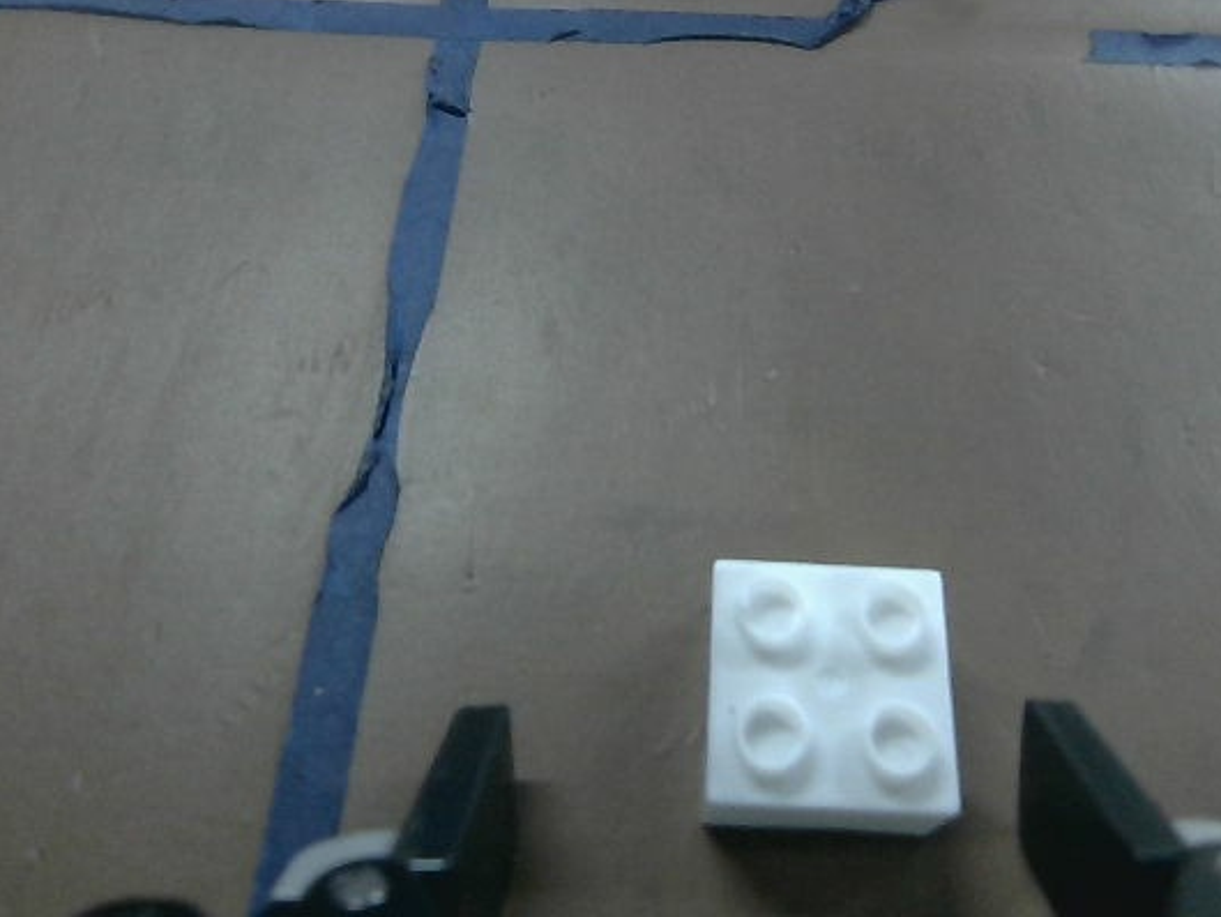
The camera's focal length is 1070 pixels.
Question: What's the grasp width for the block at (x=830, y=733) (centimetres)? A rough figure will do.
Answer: 3 cm

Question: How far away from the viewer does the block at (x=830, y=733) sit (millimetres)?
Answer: 137 mm

